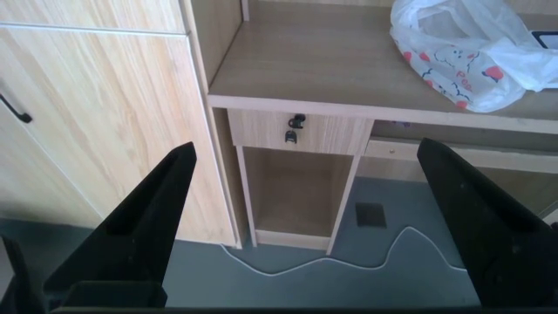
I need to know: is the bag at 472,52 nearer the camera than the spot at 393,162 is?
Yes
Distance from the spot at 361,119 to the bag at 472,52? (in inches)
8.4in
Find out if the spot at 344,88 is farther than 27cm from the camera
Yes
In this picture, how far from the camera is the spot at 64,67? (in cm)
52.8cm
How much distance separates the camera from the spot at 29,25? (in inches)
18.7in
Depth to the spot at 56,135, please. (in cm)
67.0cm
